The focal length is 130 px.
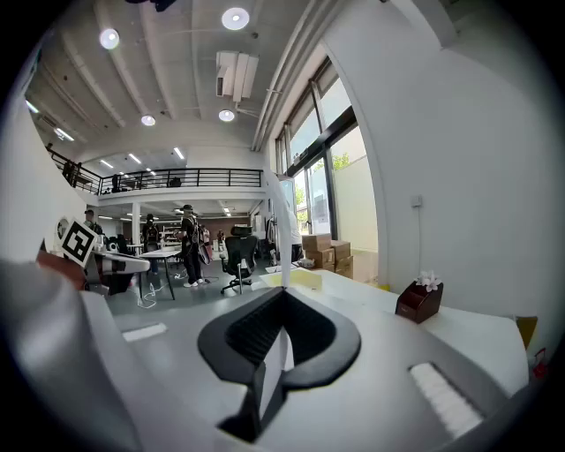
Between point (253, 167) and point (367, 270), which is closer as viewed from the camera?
point (367, 270)

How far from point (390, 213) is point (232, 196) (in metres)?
5.082

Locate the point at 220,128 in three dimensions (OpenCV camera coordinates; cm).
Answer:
(-280.4, -413.8, 472.9)

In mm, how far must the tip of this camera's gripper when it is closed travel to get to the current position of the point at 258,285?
793

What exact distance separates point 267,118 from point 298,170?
96.20 inches

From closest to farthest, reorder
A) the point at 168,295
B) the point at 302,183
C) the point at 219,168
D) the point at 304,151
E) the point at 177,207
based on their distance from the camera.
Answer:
the point at 168,295 → the point at 304,151 → the point at 302,183 → the point at 219,168 → the point at 177,207

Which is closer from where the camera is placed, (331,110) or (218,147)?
(331,110)

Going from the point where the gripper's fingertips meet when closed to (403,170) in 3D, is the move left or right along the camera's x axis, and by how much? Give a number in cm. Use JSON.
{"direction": "right", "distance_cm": 97.1}

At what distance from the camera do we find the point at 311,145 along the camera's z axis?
7.905 ft

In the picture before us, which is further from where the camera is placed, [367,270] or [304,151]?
[304,151]

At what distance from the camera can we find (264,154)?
5210mm

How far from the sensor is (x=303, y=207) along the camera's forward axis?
3.012 m

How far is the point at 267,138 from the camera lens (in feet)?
15.411

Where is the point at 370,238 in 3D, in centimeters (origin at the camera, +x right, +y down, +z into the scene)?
(106.1, 18.9, 148.5)

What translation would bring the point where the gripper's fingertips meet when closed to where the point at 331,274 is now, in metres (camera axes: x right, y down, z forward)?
(0.338, 0.313, 0.777)

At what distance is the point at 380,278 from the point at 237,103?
5630 mm

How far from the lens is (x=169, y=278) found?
1.782 m

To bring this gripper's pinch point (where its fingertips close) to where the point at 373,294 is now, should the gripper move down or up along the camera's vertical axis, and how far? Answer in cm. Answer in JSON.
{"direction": "down", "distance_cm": 29.6}

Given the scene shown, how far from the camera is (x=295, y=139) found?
10.954 ft

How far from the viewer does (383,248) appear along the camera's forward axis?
3.385 ft

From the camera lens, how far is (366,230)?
1.531 meters

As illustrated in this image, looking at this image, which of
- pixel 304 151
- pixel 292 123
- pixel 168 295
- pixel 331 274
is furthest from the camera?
pixel 292 123

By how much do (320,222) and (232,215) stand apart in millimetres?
5806

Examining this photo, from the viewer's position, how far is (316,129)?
7.742 ft

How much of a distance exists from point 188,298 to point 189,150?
569.6 centimetres

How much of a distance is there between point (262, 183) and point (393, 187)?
16.736ft

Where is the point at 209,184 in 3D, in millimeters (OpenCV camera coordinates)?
(-3024, -1557, 4837)
